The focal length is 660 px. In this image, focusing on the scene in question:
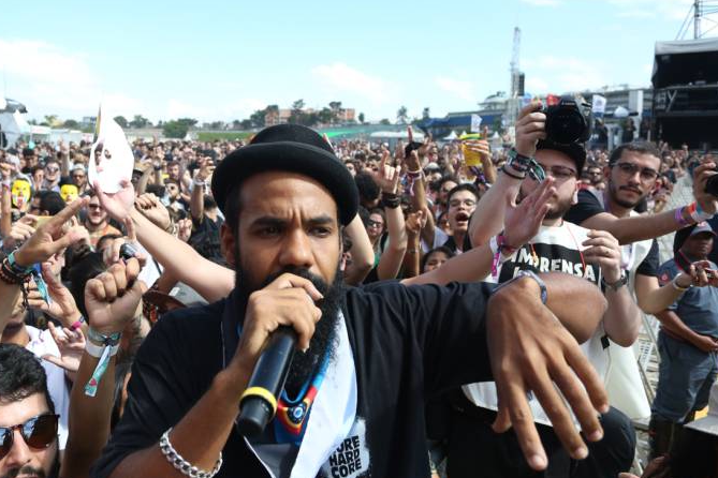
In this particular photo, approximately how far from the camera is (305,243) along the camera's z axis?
1.39 metres

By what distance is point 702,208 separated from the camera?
3014mm

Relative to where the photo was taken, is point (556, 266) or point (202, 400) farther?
point (556, 266)

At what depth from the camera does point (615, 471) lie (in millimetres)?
2261

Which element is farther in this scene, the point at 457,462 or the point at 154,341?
the point at 457,462

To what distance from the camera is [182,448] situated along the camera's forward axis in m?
1.11

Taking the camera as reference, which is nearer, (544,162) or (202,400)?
(202,400)

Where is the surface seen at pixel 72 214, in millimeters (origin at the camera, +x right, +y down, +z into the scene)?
(-1096, -92, 2472)

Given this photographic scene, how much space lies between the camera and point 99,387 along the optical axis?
84.8 inches

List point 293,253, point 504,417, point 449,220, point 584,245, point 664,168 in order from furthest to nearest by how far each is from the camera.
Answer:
point 664,168 > point 449,220 > point 584,245 > point 293,253 > point 504,417

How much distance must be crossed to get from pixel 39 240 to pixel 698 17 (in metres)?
36.0

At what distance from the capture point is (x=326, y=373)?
4.54 ft

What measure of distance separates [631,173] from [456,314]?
241cm

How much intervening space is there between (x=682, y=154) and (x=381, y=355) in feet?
94.2

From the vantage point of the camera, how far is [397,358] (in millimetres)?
1470

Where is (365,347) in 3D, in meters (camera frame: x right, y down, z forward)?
(0.01, 0.24, 1.46)

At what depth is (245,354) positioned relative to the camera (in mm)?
1089

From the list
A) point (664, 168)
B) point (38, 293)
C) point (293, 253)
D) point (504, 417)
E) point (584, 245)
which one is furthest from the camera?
point (664, 168)

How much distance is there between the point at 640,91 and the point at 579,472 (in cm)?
4383

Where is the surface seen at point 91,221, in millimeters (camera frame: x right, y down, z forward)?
(-2358, -156, 5710)

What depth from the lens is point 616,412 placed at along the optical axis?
2.23 meters

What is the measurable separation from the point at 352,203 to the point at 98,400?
4.01ft

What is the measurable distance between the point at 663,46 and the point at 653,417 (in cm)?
2315
